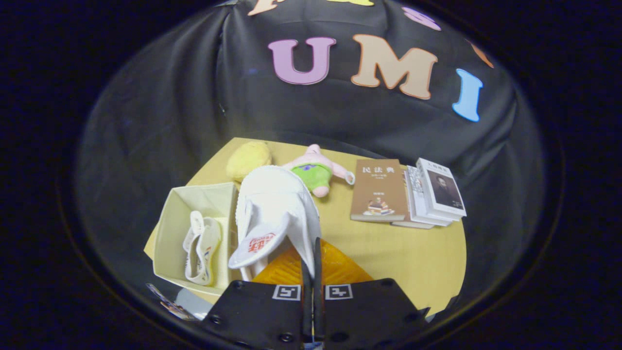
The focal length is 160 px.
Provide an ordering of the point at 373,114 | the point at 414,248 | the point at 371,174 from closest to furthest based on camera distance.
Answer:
1. the point at 414,248
2. the point at 371,174
3. the point at 373,114

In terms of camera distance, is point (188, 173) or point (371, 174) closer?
point (371, 174)

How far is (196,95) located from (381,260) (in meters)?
1.18

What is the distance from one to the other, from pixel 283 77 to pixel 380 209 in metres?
0.79

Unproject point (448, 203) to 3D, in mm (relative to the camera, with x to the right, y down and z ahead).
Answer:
(418, 81, 364)

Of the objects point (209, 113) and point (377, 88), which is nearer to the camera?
point (377, 88)

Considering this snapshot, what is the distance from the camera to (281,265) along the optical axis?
0.313ft

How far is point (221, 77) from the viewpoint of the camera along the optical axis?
24.59 inches

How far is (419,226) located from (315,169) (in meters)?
0.39

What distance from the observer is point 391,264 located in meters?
0.35

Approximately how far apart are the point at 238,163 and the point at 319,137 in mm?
487

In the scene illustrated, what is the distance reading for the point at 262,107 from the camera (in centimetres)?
76.9

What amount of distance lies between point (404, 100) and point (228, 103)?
0.95 metres

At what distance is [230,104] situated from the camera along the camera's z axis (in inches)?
30.31

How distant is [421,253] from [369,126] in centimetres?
65.0

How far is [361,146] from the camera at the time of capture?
782 mm

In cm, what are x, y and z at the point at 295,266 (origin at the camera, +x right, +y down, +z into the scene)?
(-1.4, 6.8, 9.6)

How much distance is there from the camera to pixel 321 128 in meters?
0.78

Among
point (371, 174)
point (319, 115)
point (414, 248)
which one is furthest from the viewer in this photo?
point (319, 115)

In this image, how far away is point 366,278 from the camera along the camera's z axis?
7.7 cm

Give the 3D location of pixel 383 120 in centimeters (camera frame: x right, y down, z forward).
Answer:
(31.5, -31.9, 64.4)

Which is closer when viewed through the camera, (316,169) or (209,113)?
(316,169)

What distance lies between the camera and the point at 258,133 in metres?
0.91
